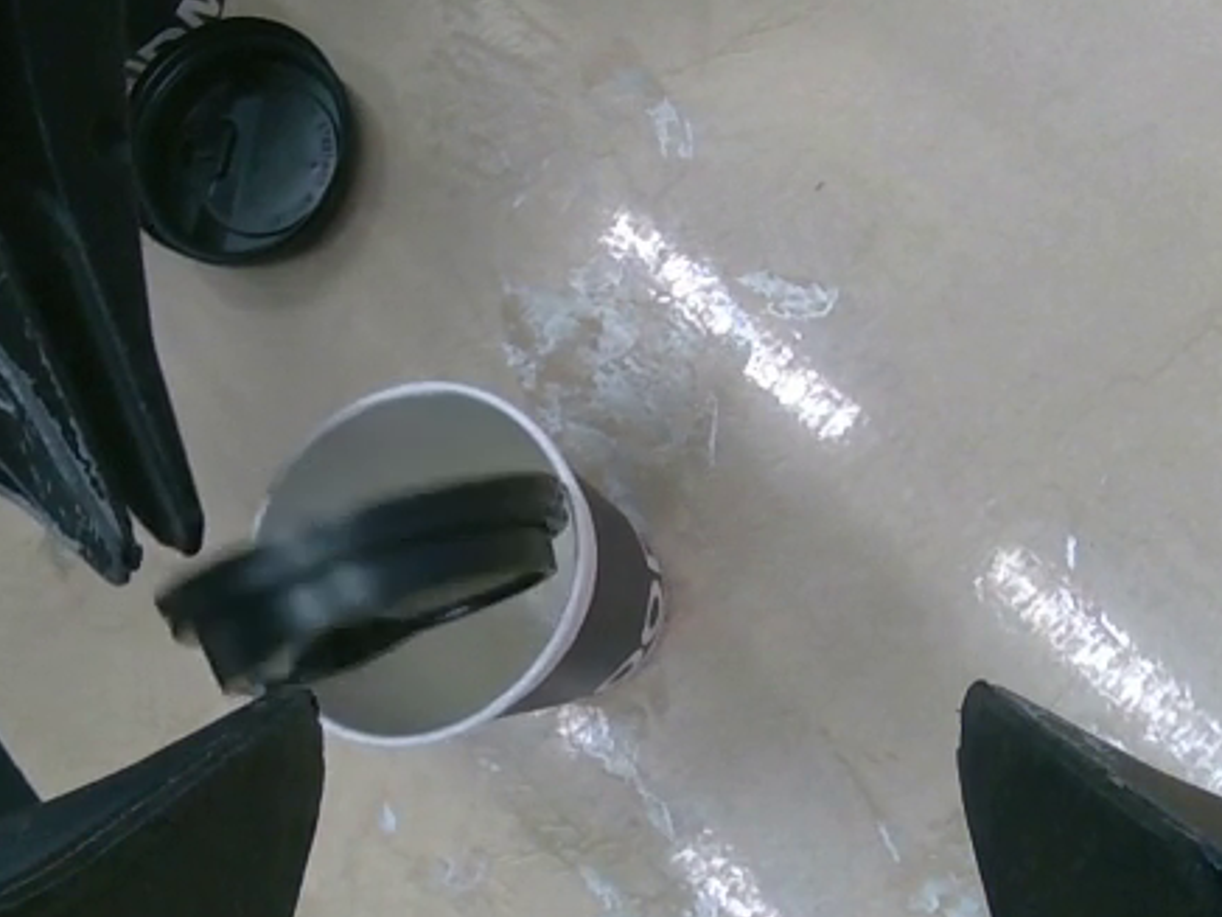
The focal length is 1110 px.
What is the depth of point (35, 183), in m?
0.204
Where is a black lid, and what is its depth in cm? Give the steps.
Pixel: (242, 110)
Opposite edges: (235, 17), (249, 261)
Span in pixels = √((249 − 235)² + (261 − 17)²) = 244 px
Actual span ≈ 8.9 cm
Distance = focal length × actual span ÷ span in pixels = 1110 × 8.9 ÷ 244 = 40.5 cm
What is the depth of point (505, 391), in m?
0.382
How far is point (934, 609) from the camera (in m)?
0.328
